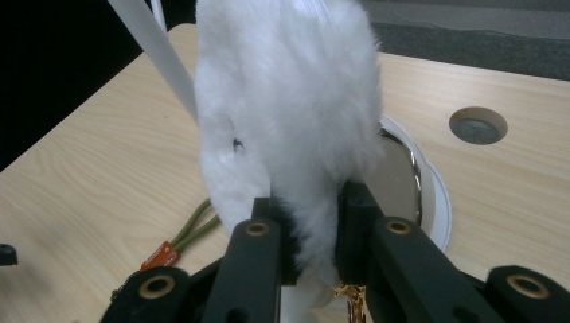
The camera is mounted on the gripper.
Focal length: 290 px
extra camera distance pixel (x=526, y=31) compared to pixel (x=161, y=113):
807 mm
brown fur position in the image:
Not in the image
fur in view:
Yes
